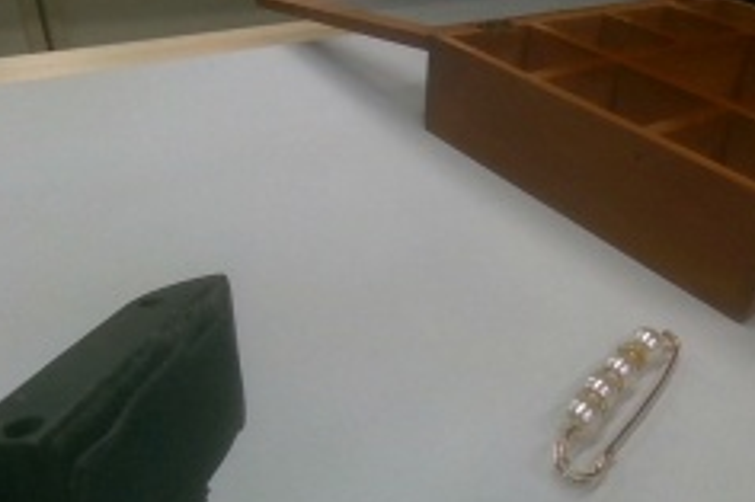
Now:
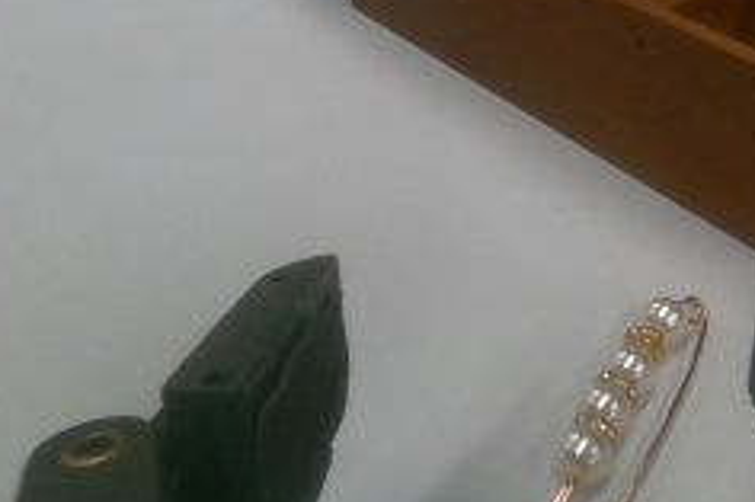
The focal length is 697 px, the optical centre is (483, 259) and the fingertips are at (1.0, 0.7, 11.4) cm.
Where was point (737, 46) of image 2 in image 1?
[704, 159]
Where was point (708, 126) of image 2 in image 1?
[684, 216]
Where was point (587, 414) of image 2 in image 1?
[585, 391]
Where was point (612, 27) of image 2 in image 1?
[618, 144]
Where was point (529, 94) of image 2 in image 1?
[555, 195]
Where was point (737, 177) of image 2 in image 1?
[705, 255]
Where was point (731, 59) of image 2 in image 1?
[698, 167]
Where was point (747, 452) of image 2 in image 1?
[708, 438]
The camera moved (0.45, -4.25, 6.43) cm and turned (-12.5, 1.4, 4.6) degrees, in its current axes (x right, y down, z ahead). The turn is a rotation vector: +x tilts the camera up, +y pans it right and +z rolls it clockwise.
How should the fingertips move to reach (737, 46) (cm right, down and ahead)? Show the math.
In image 1: (704, 159)
Lens distortion: small
Without the rotation = (704, 159) rotated by (12.5, -1.4, -4.6) degrees = (683, -21)
Disparity in y = -21 − 46 = -67 px
Pixels from centre = -21 − 259 = -280 px
Depth = (focal length × move down − pixels from centre × move ahead) / disparity = (697 × (-4.25) − (-280) × 6.43) / (-67) = (-2962.25 − (-1800.4)) / (-67) = -1161.85 / (-67) = 17.3 cm
Right of the camera = (x − centre x) × depth / focal length = (737 − 483) × 17.3 / 697 = 6.3 cm
Down from the camera = (y − centre y) × depth / focal length = (46 − 259) × 17.3 / 697 = -5.3 cm
Offset = (right, down, depth) − fingertips = (6.3, -5.3, 17.3) − (1.0, 0.7, 11.4) = (5.3, -6.0, 5.9) cm
Between the fingers? no
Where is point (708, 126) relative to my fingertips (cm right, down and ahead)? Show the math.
In image 1: (684, 216)
Lens distortion: small
Without the rotation = (684, 216) rotated by (12.5, -1.4, -4.6) degrees = (663, 44)
Disparity in y = 44 − 126 = -82 px
Pixels from centre = 44 − 259 = -215 px
Depth = (focal length × move down − pixels from centre × move ahead) / disparity = (697 × (-4.25) − (-215) × 6.43) / (-82) = (-2962.25 − (-1382.45)) / (-82) = -1579.8 / (-82) = 19.3 cm
Right of the camera = (x − centre x) × depth / focal length = (708 − 483) × 19.3 / 697 = 6.2 cm
Down from the camera = (y − centre y) × depth / focal length = (126 − 259) × 19.3 / 697 = -3.7 cm
Offset = (right, down, depth) − fingertips = (6.2, -3.7, 19.3) − (1.0, 0.7, 11.4) = (5.2, -4.4, 7.9) cm
Between the fingers? no
